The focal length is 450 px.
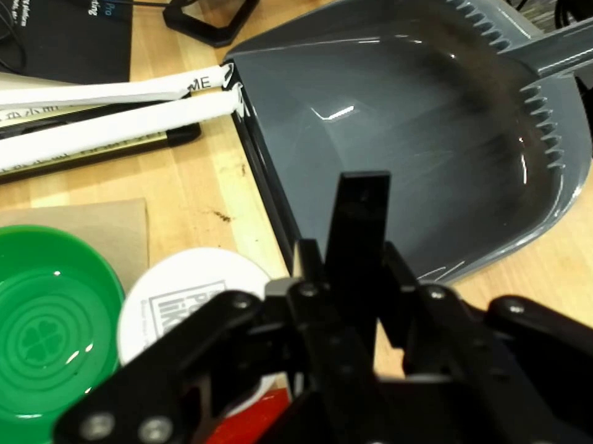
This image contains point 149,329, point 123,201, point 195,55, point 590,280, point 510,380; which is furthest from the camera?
point 195,55

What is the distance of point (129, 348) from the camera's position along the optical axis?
20.0 centimetres

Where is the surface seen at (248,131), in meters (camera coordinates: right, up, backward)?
(-0.037, 0.069, -0.344)

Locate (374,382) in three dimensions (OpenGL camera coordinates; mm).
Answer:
(14, -30, -85)

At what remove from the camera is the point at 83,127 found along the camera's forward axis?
296mm

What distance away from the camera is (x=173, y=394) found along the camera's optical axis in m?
0.085

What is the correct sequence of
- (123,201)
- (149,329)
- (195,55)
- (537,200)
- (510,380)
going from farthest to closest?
(195,55)
(123,201)
(537,200)
(149,329)
(510,380)

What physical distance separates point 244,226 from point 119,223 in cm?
8.7

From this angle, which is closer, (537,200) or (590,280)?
(537,200)

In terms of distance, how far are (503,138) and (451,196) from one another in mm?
68

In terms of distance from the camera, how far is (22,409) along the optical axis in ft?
0.819

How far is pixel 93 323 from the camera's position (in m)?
0.274

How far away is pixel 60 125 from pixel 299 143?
17.2cm

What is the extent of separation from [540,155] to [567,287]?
106 mm

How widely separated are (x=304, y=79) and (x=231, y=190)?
0.355ft

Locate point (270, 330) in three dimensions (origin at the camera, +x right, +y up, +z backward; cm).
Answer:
(-0.7, -2.8, -11.7)

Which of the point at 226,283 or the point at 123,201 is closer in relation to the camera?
the point at 226,283

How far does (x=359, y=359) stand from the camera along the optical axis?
92 mm

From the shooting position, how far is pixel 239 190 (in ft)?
1.084

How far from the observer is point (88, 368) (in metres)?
0.263

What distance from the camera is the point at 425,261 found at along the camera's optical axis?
0.317 m

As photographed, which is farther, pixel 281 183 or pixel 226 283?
pixel 281 183

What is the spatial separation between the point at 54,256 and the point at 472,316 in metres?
0.250
